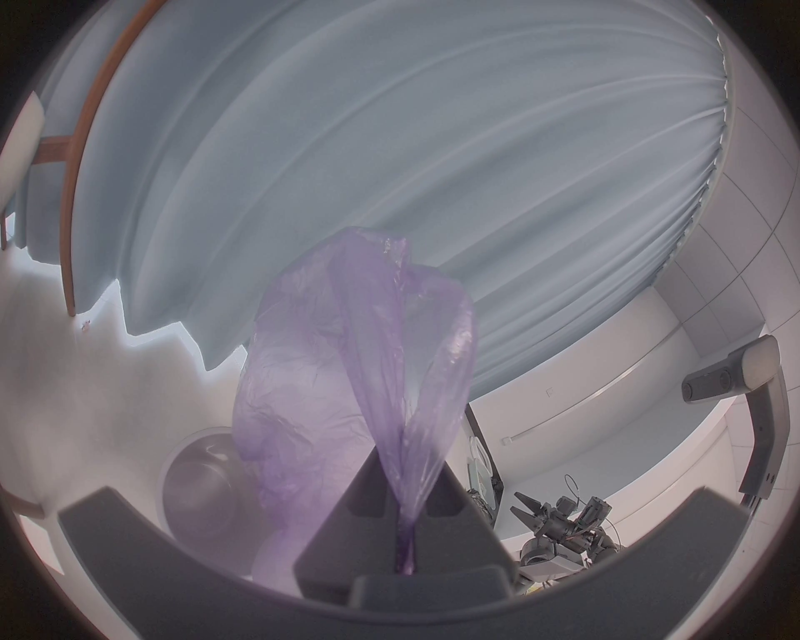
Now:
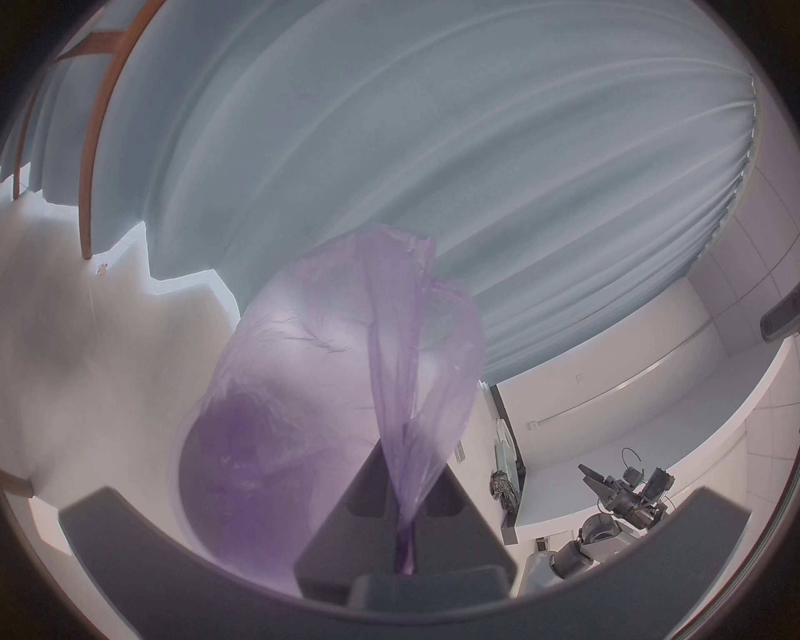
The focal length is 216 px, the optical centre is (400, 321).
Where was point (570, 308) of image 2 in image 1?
[526, 332]
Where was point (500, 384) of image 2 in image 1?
[473, 402]
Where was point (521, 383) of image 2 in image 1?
[493, 400]
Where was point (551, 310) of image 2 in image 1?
[506, 336]
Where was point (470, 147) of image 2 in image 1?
[393, 209]
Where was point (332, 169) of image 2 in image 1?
[264, 248]
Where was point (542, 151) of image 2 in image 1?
[463, 207]
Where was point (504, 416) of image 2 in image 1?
[478, 434]
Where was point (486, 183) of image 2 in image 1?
[409, 244]
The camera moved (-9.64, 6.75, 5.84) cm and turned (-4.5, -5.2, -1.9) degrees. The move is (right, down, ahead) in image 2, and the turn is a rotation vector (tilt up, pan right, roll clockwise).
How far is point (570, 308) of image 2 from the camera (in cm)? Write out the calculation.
In image 1: (526, 332)
Lens distortion: too large to triangulate
Depth by eye ≈ 88.9 cm
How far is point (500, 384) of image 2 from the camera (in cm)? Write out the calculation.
In image 1: (473, 402)
Lens distortion: too large to triangulate
Depth by eye ≈ 202.0 cm
